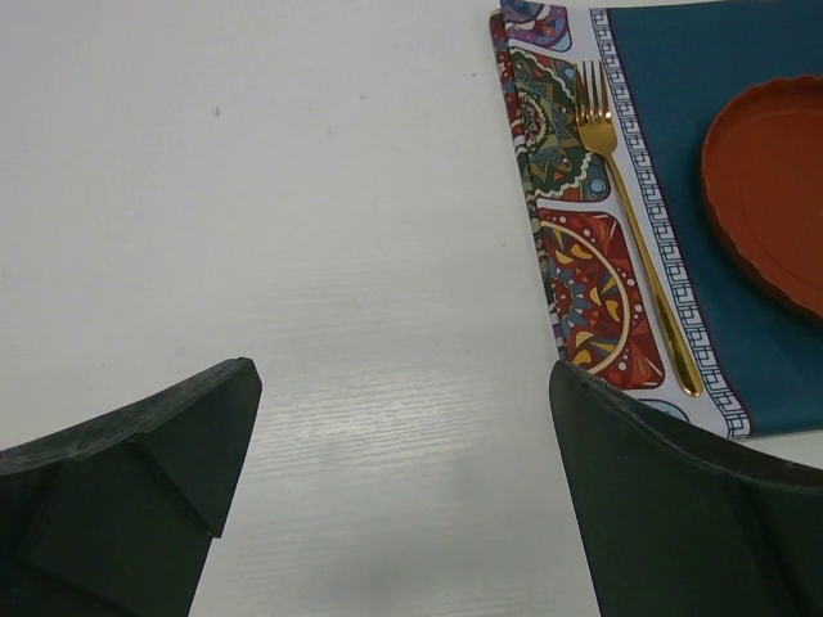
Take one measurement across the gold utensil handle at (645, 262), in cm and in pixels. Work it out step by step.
True span ≈ 14.8 cm
Edge pixels: (606, 157), (696, 396)
Span in the image = √((696 − 606)² + (396 − 157)²) = 255 px
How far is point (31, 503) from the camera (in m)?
0.065
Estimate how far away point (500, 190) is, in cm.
30.1
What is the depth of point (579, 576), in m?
0.235
